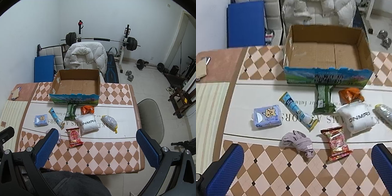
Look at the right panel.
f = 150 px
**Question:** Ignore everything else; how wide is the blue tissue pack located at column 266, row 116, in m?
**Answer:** Around 0.072 m

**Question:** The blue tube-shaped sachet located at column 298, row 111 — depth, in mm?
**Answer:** Around 541 mm

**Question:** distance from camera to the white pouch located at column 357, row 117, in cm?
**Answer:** Around 49.8 cm

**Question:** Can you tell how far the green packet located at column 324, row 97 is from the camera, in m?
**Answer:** Around 0.555 m

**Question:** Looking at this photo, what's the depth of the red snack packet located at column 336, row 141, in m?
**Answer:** Around 0.489 m

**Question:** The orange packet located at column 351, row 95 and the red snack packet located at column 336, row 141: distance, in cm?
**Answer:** Around 17.6 cm

